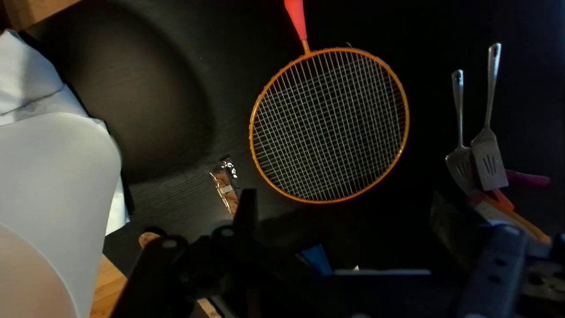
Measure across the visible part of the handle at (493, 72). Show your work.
Real size ≈ 13.3 cm
Opposite edges: (491, 114), (495, 43)
Size in the image = √((495 - 491)² + (114 - 43)²) = 71 px
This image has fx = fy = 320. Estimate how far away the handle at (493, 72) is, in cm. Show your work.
Depth = focal length × real size / size in the image = 320 × 13.3 / 71 = 59.9 cm
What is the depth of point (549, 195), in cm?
75.4
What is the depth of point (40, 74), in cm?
45.6
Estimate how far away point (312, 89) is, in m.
0.55
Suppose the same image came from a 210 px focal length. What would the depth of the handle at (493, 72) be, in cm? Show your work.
Depth = focal length × real size / size in the image = 210 × 13.3 / 71 = 39.3 cm
